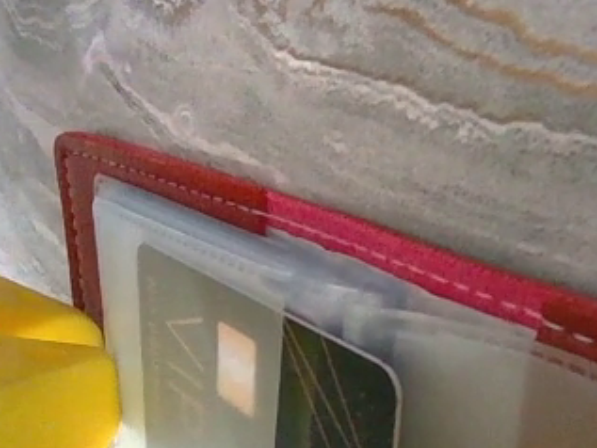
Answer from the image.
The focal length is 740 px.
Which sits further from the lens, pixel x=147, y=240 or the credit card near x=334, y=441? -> Pixel x=147, y=240.
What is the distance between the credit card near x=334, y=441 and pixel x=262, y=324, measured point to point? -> 1.7 cm.
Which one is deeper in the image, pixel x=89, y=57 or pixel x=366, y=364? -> Pixel x=89, y=57.
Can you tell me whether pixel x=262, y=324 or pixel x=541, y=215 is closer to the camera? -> Pixel x=541, y=215.
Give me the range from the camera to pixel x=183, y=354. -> 11.0 cm.
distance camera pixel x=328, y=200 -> 9.1 cm.
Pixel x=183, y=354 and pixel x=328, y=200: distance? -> 3.6 cm.
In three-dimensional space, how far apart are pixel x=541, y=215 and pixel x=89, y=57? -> 8.9 cm.
